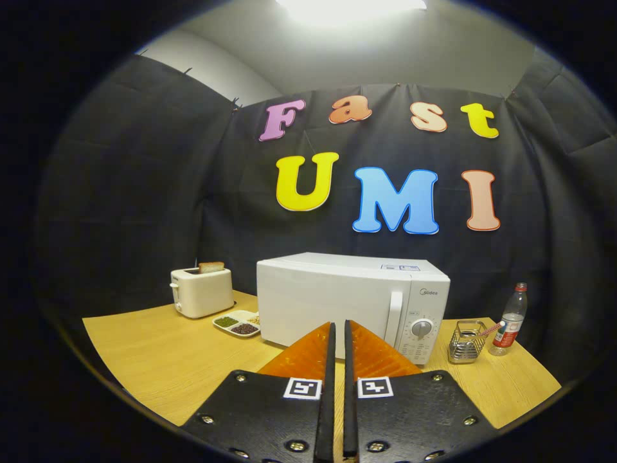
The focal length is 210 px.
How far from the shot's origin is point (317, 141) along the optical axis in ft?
3.097

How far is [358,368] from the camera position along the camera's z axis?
7.8cm

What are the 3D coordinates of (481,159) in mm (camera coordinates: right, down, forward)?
(723, -377, 633)

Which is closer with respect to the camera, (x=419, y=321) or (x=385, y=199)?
(x=419, y=321)

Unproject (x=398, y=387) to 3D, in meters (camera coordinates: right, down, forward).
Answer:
(0.031, 0.069, 0.054)

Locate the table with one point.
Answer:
(150,354)

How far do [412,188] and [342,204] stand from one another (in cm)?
29.3

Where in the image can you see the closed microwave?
[349, 302]

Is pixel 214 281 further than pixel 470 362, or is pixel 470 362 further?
pixel 214 281

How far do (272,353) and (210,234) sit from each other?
846mm

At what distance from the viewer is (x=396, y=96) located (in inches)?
32.64

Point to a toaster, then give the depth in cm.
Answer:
(202,290), 58.7 cm

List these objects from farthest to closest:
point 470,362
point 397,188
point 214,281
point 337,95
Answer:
point 337,95 > point 397,188 > point 214,281 > point 470,362

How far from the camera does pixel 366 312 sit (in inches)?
13.59

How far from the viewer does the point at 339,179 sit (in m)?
0.861

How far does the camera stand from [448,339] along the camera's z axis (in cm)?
39.6

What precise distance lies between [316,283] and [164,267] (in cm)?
90.4

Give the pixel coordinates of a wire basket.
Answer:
(466,342)

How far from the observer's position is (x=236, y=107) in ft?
4.089

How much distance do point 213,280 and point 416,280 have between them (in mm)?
603

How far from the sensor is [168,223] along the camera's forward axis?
915 mm
